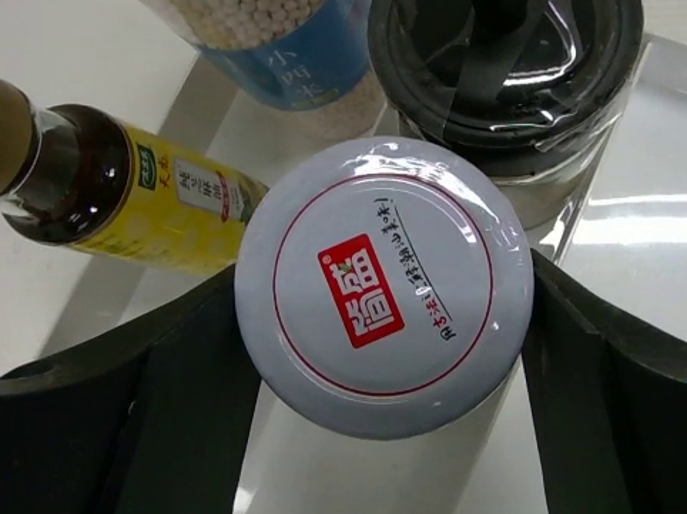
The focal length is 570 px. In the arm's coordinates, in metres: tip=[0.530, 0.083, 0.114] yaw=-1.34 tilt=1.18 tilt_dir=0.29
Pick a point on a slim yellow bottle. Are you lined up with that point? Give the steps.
Slim yellow bottle: at (77, 178)
Where the gripper would land if lowered straight down: (394, 261)
Error right in the picture ≈ -0.069 m
Error up in the picture ≈ 0.015 m
Picture right, in the arm's axes = (cos(yaw), sin(yaw)) = (cos(-1.34), sin(-1.34)) = (0.229, -0.973)
Picture up, in the arm's axes = (-sin(yaw), cos(yaw)) = (0.973, 0.229)
Move = error right · picture right + error up · picture up = -0.069 · (0.229, -0.973) + 0.015 · (0.973, 0.229) = (-0.001, 0.071) m
Target = tip + move = (0.530, 0.083) + (-0.001, 0.071) = (0.529, 0.154) m
Distance to move = √((-0.001)² + 0.071²) = 0.071 m
Lined up (within 0.02 m)? 0.071 ≥ 0.02, so no
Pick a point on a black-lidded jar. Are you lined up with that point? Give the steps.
Black-lidded jar: at (523, 100)
Where the gripper would land if lowered straight down: (394, 261)
Error right in the picture ≈ 0.034 m
Error up in the picture ≈ 0.027 m
Picture right, in the arm's axes = (cos(yaw), sin(yaw)) = (cos(-1.34), sin(-1.34)) = (0.229, -0.973)
Picture up, in the arm's axes = (-sin(yaw), cos(yaw)) = (0.973, 0.229)
Move = error right · picture right + error up · picture up = 0.034 · (0.229, -0.973) + 0.027 · (0.973, 0.229) = (0.034, -0.027) m
Target = tip + move = (0.530, 0.083) + (0.034, -0.027) = (0.564, 0.056) m
Distance to move = √(0.034² + (-0.027)²) = 0.043 m
Lined up (within 0.02 m)? 0.043 ≥ 0.02, so no
